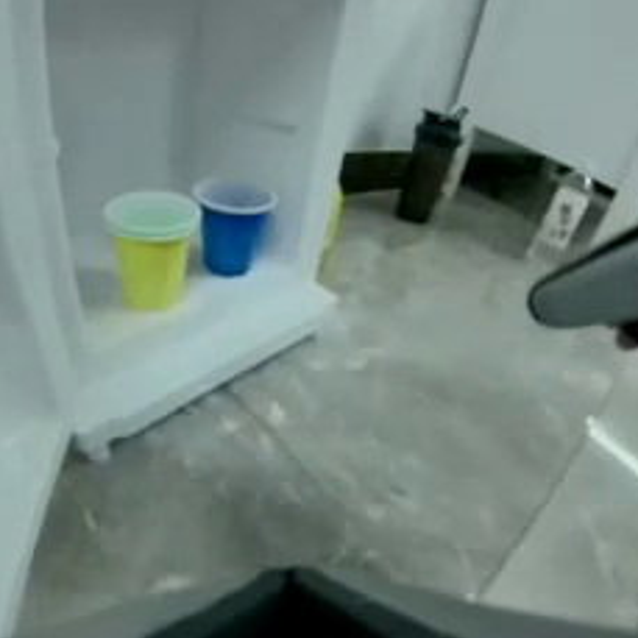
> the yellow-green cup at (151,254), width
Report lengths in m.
My estimate is 0.059m.
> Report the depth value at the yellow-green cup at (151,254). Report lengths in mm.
Its depth is about 310mm.
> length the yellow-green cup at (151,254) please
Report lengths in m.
It's 0.102m long.
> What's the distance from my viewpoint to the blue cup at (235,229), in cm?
It's 36.7cm away.
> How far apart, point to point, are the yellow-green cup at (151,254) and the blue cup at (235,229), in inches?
Estimated: 3.5in.
